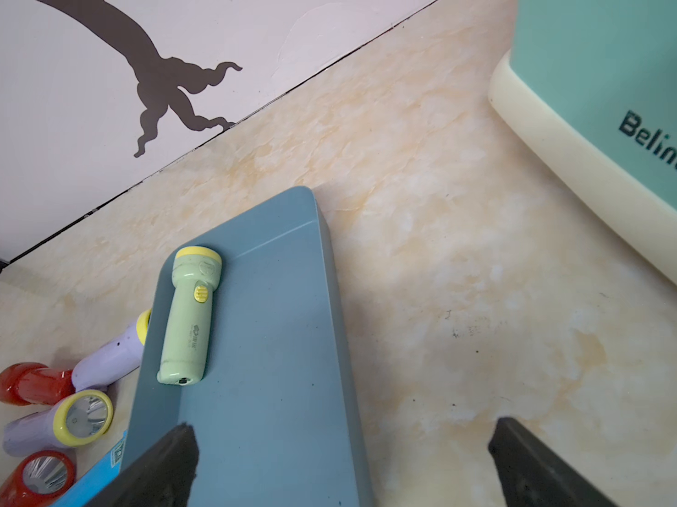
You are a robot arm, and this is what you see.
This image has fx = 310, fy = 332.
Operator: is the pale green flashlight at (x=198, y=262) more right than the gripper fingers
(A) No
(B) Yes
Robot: A
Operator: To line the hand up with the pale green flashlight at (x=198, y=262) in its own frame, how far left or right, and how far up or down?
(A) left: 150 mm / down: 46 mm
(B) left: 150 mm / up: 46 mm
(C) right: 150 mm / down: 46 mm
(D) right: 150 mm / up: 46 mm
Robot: A
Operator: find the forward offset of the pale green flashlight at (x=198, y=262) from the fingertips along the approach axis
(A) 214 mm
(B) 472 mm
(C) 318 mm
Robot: A
